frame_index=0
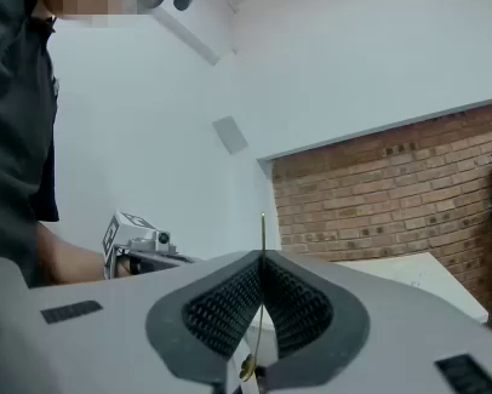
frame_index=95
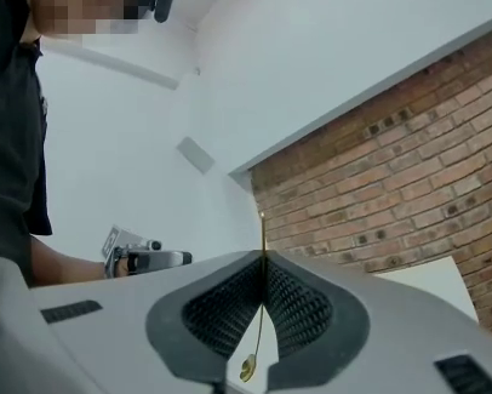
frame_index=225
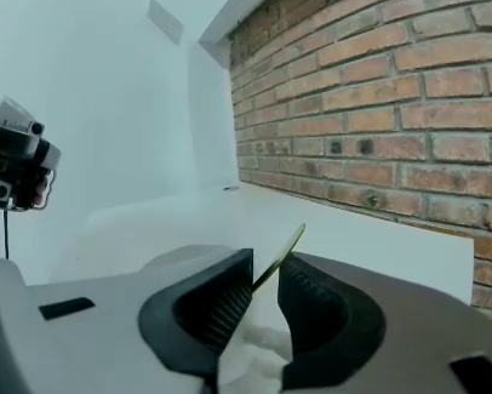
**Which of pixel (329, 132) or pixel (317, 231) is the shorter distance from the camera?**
pixel (317, 231)

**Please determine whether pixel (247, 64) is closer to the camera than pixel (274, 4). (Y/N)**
N

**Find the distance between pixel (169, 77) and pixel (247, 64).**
~15.3 inches

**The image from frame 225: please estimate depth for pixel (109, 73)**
~25.0 inches

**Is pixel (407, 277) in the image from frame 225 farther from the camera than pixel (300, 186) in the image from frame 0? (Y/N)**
N

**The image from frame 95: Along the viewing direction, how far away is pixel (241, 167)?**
~39.2 inches

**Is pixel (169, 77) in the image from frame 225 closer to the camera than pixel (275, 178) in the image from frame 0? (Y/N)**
Y

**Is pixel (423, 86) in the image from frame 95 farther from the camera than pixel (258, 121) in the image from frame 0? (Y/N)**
N

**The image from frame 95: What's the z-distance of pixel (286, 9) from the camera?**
~28.3 inches

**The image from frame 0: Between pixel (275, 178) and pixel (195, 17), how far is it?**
~52.1 inches

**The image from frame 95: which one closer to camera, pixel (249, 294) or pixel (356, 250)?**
pixel (249, 294)

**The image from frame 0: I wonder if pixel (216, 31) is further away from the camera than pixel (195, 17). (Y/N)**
Y

